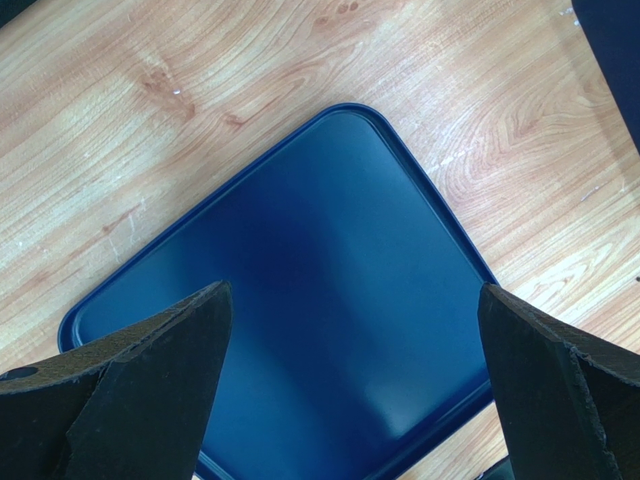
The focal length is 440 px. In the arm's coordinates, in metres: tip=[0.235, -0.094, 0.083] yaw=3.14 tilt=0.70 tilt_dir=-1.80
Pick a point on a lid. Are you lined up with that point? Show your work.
Lid: at (305, 227)
Where the gripper would land if lowered straight down: (328, 249)
Error right in the image ≈ -0.011 m
Error up in the image ≈ 0.011 m
Image right, in the arm's axes = (cos(yaw), sin(yaw)) = (cos(3.14), sin(3.14)) = (-1.000, 0.002)
Image up, in the arm's axes = (-sin(yaw), cos(yaw)) = (-0.002, -1.000)
Move = error right × image right + error up × image up = -0.011 × (-1.000, 0.002) + 0.011 × (-0.002, -1.000) = (0.011, -0.011) m
New position = tip + move = (0.235, -0.094) + (0.011, -0.011) = (0.246, -0.105) m
Distance to move = √(0.011² + (-0.011)²) = 0.016 m
Lined up (within 0.02 m)? 0.016 < 0.02, so yes
